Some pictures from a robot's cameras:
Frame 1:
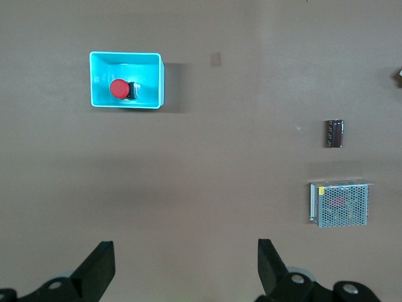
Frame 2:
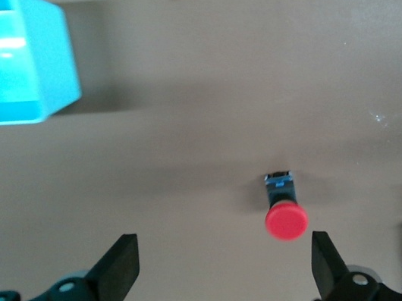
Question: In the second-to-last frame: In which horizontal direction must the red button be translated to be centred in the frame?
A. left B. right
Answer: B

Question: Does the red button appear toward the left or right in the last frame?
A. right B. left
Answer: A

